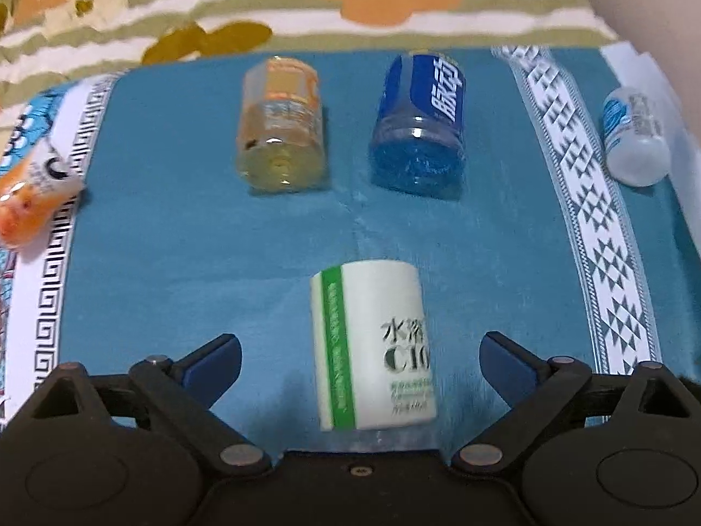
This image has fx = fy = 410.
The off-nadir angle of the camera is 19 deg.
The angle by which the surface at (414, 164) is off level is 83 deg.
